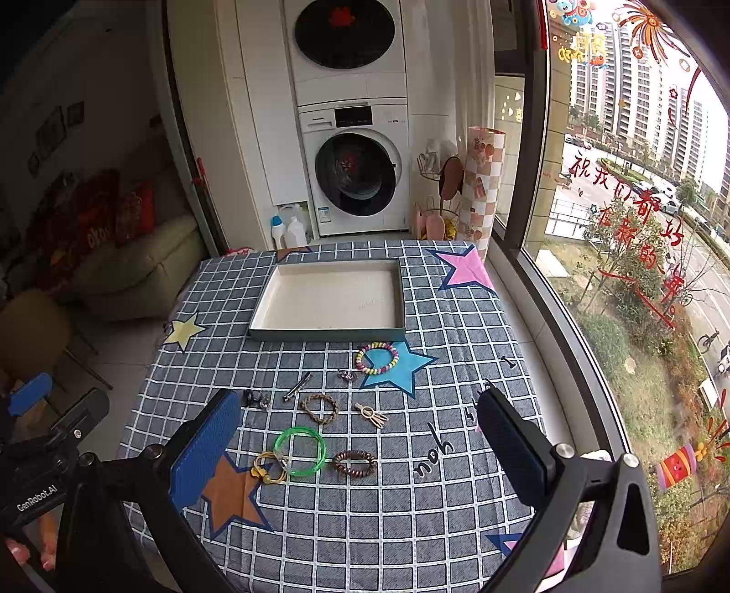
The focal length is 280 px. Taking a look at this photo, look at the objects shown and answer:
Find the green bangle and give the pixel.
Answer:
(300, 450)

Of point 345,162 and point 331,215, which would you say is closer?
point 345,162

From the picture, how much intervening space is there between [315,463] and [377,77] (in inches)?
63.12

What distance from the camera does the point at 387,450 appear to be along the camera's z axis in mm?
361

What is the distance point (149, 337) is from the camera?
132.8 cm

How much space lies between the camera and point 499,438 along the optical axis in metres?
0.086

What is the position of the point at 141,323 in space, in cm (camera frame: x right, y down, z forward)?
(-139.3, 7.6, 141.8)

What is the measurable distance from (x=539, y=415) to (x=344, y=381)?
0.332 m

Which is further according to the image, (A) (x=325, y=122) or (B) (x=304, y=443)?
(A) (x=325, y=122)

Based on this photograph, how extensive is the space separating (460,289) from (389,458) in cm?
38.2

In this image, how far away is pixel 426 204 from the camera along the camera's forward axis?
5.362ft

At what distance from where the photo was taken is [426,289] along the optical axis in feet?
1.927

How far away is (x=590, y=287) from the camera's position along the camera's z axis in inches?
33.70

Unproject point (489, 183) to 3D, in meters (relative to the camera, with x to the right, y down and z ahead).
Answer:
(0.578, -0.560, 1.036)

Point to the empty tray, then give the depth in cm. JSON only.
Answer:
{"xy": [329, 333], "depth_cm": 49.2}

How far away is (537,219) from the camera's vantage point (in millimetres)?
1128

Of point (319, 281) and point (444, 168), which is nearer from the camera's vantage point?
point (319, 281)

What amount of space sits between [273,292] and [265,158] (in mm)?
1224

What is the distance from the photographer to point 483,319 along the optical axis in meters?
0.515
